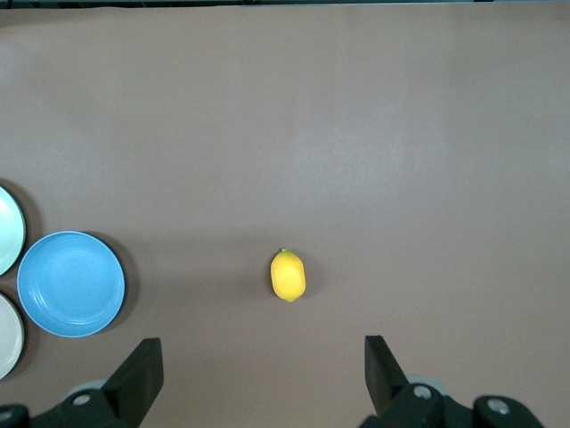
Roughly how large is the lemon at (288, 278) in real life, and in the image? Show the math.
Physical size ≈ 8.5 cm
Opposite edges: (288, 251), (288, 300)
Size in pixels = 300 - 251 = 49 px
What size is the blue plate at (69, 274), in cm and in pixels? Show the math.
Physical size ≈ 19.1 cm
Opposite edges: (18, 284), (124, 284)
Size in pixels = 124 - 18 = 106 px
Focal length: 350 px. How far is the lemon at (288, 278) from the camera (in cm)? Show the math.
Depth = focal length × physical size / size in pixels = 350 × 8.5 / 49 = 60.7 cm
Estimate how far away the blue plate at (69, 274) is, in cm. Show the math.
Depth = focal length × physical size / size in pixels = 350 × 19.1 / 106 = 63.1 cm
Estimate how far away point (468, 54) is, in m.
0.617
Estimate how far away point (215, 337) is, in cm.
65.0
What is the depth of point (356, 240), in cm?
63.8
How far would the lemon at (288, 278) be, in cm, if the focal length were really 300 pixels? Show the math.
Depth = focal length × physical size / size in pixels = 300 × 8.5 / 49 = 52.0 cm
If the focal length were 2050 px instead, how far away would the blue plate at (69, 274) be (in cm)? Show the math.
Depth = focal length × physical size / size in pixels = 2050 × 19.1 / 106 = 369.4 cm
